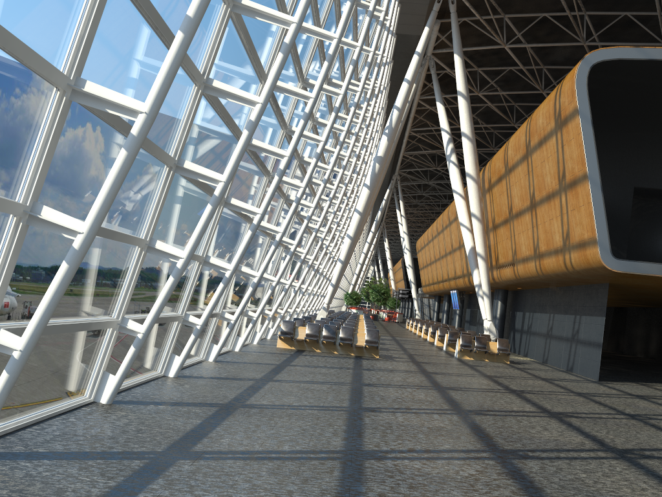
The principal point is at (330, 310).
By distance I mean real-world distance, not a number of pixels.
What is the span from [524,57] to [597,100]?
68.5ft

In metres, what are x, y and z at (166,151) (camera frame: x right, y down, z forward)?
(-2.10, -2.03, 7.26)

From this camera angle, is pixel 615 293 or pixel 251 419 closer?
pixel 251 419

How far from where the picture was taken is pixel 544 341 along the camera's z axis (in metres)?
23.0

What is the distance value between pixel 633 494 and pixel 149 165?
21.4 feet

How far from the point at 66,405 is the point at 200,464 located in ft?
8.62

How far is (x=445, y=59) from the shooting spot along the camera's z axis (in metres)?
34.8

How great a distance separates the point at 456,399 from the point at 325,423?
162 inches

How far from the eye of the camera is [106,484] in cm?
463

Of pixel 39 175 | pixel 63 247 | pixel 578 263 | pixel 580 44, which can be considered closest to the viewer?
pixel 39 175

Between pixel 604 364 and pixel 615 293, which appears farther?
pixel 604 364

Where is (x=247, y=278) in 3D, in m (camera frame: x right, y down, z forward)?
(-2.17, -0.83, 14.86)

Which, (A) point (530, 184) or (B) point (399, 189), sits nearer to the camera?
(A) point (530, 184)

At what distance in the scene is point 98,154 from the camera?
226 inches

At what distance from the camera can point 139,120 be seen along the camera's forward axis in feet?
15.5

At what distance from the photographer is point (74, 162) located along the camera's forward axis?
5368mm

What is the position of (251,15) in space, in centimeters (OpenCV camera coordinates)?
(-103, -384, 743)

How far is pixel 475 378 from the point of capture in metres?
15.0

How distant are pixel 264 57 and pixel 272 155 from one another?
1.62 metres

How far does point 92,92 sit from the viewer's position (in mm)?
4724

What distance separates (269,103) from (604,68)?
29.6ft

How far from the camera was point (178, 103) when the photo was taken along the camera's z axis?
7.11 m

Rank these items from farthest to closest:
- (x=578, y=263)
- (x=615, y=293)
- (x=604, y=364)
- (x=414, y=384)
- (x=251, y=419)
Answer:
(x=604, y=364), (x=615, y=293), (x=578, y=263), (x=414, y=384), (x=251, y=419)
